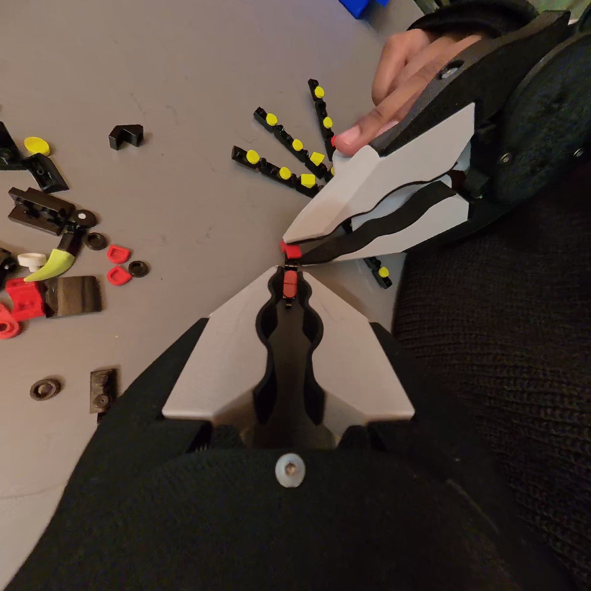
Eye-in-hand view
Operator: For this image, determine the depth of the grey table @ (x=188, y=74).
Robot: 6.5 in
Operator: How far do you reckon the black knit sleeve @ (x=501, y=321) is from the grey table @ (x=188, y=74)?
Robot: 9.8 in
Operator: Could you estimate how far point (x=478, y=247) is from the camera?
Robot: 7.3 in
Operator: Which has more distance from the camera: point (x=540, y=380) or the black knit sleeve @ (x=501, y=321)?
Robot: the black knit sleeve @ (x=501, y=321)
Operator: Distance between point (x=100, y=78) and point (x=282, y=259) please
Robot: 5.4 in
Operator: I'm checking: point (x=371, y=402) further than 1 in from the camera? True or false?
Robot: true
Operator: From where this photo was taken, how far away is point (x=185, y=377)?
Robot: 2.9 in
